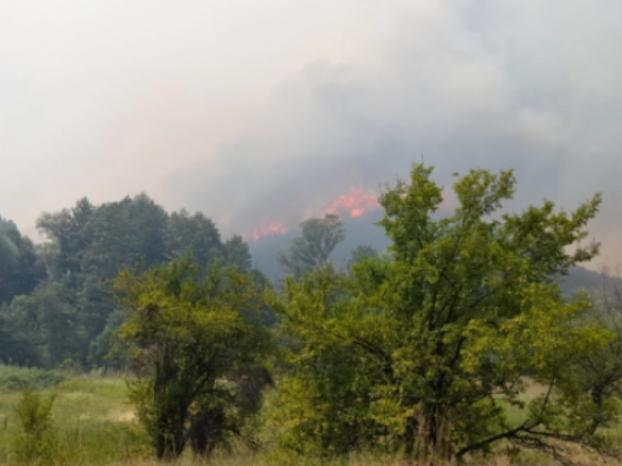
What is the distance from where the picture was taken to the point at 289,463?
42.9 ft

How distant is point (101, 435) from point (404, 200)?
539 inches

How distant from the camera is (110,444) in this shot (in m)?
19.0

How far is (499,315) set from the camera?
45.2ft

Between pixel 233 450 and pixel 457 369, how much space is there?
26.7 feet

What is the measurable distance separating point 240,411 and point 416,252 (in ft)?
24.6

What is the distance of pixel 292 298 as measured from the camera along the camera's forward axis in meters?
14.8

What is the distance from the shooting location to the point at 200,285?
1903 cm

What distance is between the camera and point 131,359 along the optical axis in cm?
1743

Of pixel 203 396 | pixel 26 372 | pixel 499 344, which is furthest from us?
pixel 26 372

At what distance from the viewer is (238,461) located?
1441cm

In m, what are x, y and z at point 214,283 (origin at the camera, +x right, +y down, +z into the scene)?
(-3.09, 1.63, 18.82)

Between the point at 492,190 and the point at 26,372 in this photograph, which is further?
the point at 26,372

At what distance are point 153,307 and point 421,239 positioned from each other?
8000 mm

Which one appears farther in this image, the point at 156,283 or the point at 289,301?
the point at 156,283

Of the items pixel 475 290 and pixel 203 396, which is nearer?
pixel 475 290

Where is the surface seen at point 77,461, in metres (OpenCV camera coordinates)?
(-5.81, 5.68, 14.60)

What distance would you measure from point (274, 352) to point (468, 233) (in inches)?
274

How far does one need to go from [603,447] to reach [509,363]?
336 cm

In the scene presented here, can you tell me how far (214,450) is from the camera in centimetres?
1726

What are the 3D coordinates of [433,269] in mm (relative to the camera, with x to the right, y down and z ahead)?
(2676, 794, 13022)

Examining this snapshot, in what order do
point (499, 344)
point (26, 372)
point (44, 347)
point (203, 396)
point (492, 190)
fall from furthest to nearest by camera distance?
point (44, 347)
point (26, 372)
point (203, 396)
point (492, 190)
point (499, 344)

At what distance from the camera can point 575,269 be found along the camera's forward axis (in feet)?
50.5
